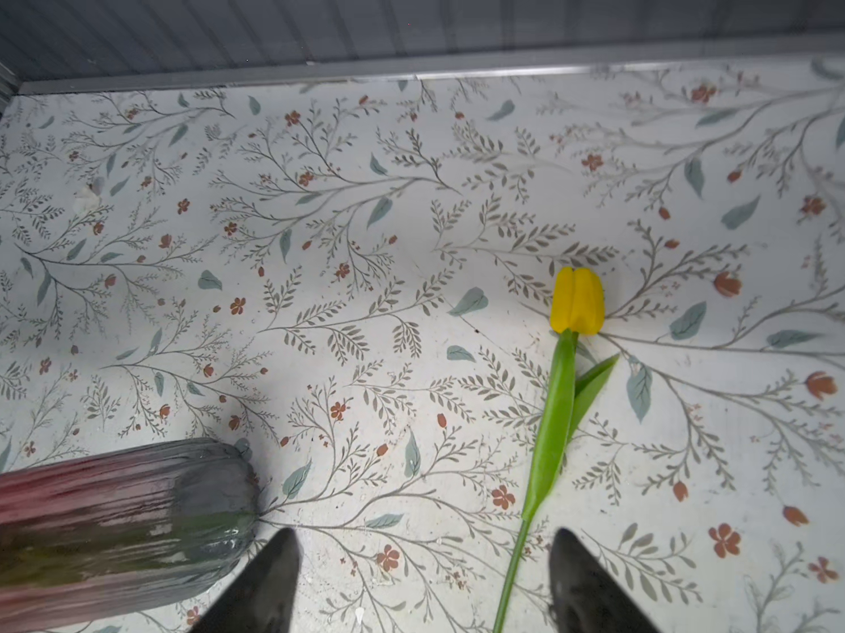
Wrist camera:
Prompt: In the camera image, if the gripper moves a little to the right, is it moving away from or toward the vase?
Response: away from

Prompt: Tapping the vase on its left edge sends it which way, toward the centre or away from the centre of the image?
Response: toward the centre

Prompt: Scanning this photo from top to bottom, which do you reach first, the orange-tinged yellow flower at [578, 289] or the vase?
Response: the orange-tinged yellow flower

